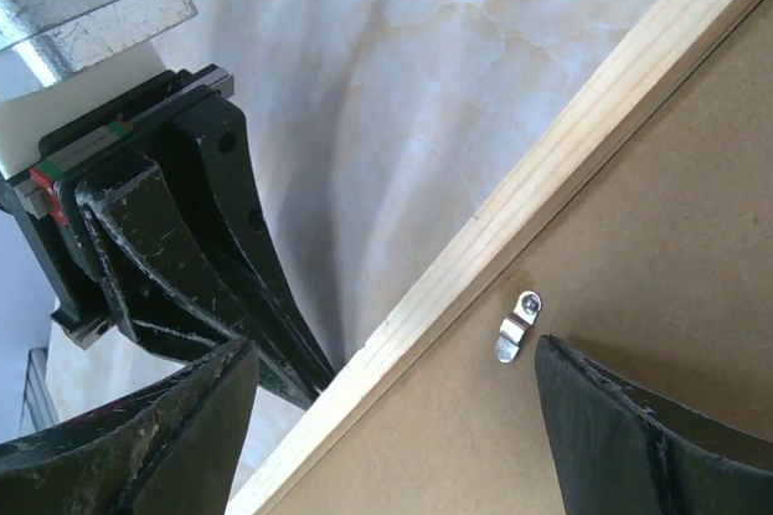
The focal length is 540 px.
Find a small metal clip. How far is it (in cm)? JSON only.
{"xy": [514, 325], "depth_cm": 16.4}
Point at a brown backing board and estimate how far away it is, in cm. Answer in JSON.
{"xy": [730, 267], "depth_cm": 12.7}
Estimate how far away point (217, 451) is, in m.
0.116
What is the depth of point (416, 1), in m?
0.197
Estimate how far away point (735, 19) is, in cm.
11.9
